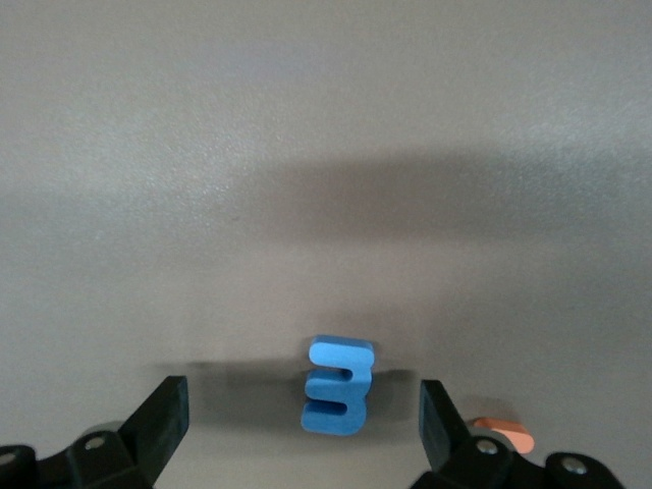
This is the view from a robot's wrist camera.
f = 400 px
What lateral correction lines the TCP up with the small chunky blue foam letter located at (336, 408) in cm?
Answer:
That's 1.3 cm to the right.
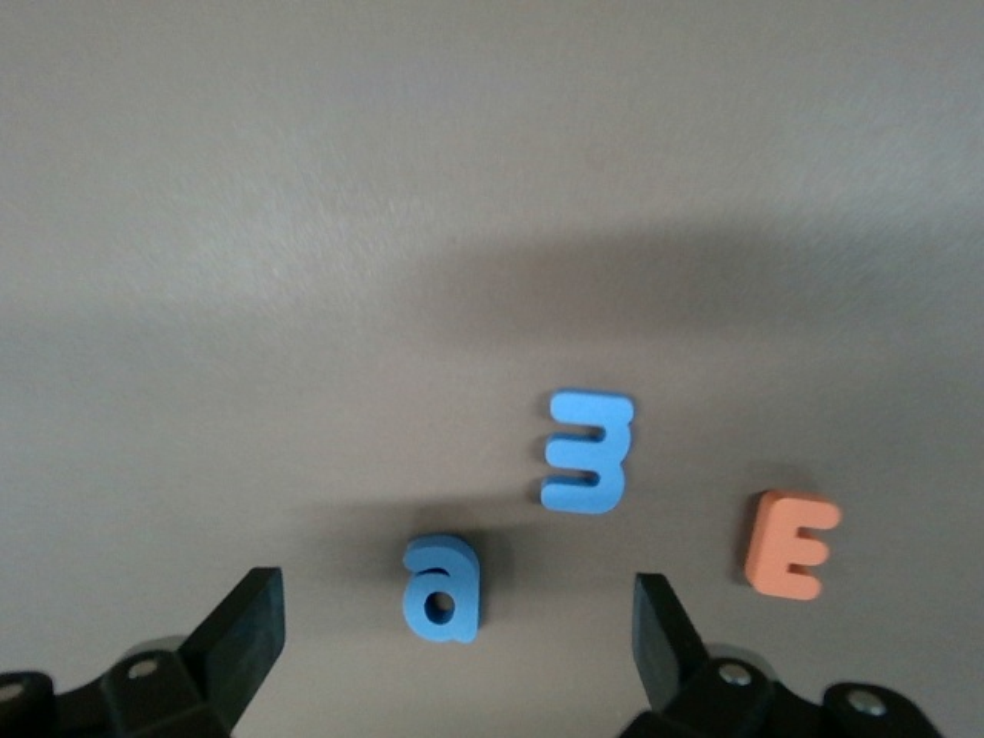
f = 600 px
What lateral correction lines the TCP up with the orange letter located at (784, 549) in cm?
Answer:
That's 9.9 cm to the right.
